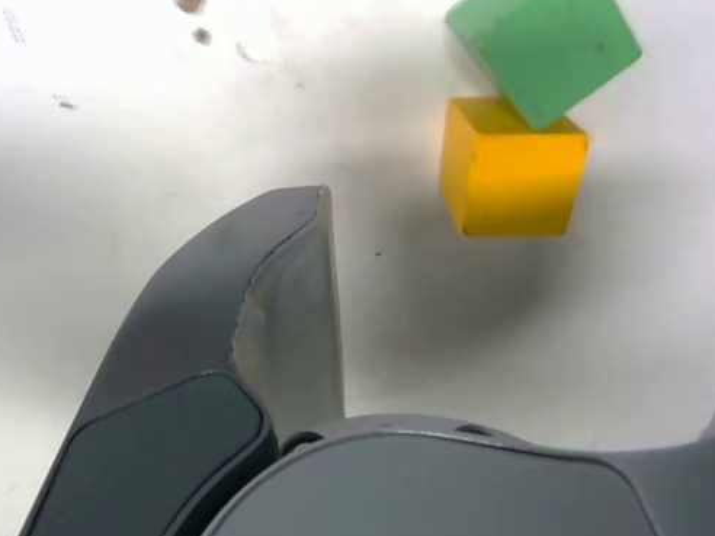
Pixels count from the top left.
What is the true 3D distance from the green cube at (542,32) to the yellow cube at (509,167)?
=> About 44 millimeters.
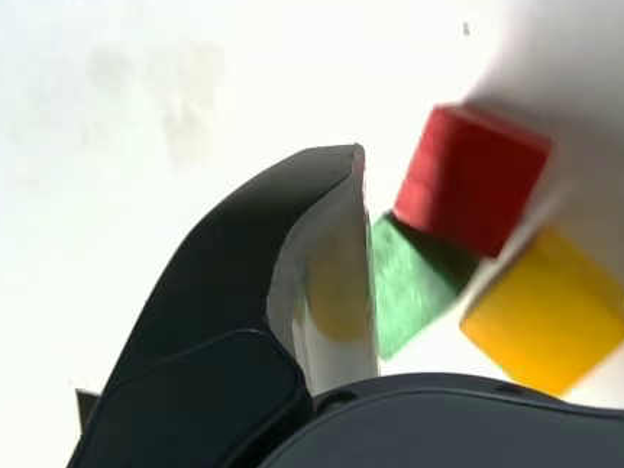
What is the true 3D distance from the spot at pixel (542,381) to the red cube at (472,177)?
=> About 71 millimeters.
